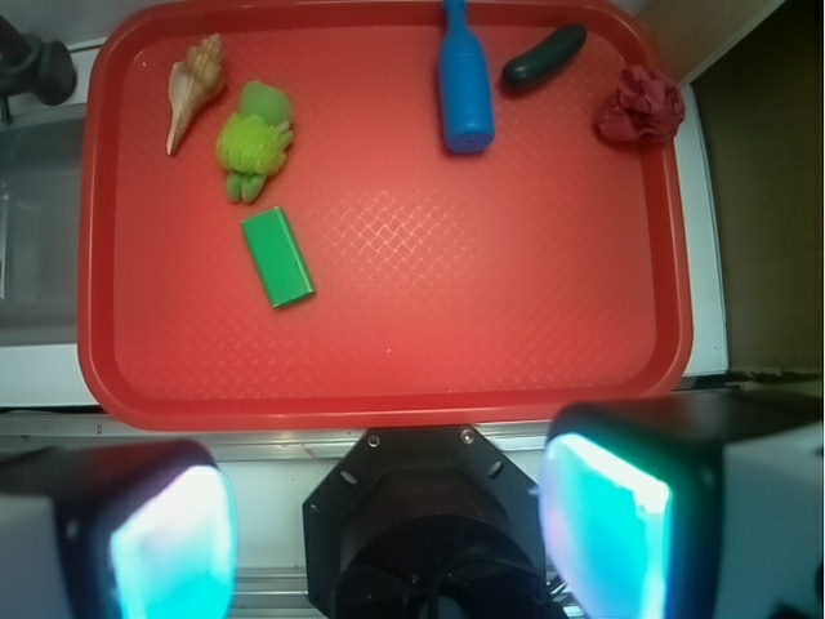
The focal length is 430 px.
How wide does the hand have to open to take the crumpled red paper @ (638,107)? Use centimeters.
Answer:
About 4.9 centimeters
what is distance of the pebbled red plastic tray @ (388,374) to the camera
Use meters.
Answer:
About 0.287 meters
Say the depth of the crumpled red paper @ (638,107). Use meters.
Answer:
About 0.264 meters
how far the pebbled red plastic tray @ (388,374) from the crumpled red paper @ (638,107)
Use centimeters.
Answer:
About 24.0 centimeters
